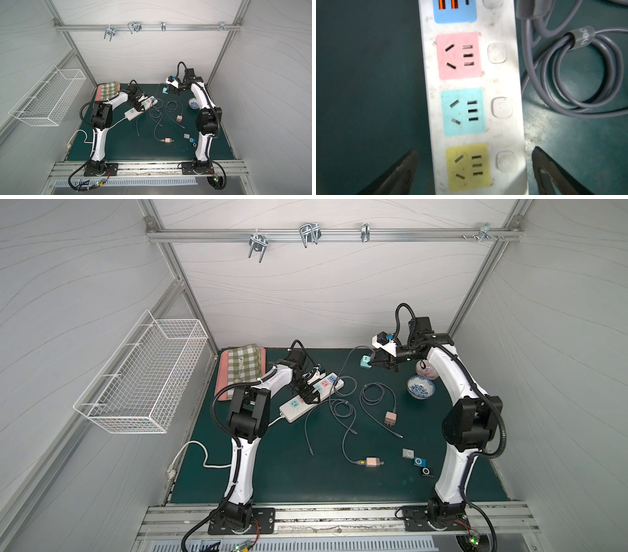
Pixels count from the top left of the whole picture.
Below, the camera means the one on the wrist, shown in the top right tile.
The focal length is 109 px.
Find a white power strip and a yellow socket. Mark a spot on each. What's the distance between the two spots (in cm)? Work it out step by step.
White power strip: pixel (502, 81), depth ≈ 8.8 cm
Yellow socket: pixel (467, 166), depth ≈ 8.6 cm
Offset across the image ≈ 6.9 cm
Depth offset = 8.8 - 8.6 = 0.2 cm
Total distance = √(offset across the image² + depth offset²) = √(6.9² + 0.2²) = 6.9 cm
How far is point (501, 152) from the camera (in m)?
0.087
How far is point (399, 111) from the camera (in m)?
0.115
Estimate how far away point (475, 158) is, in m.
0.087
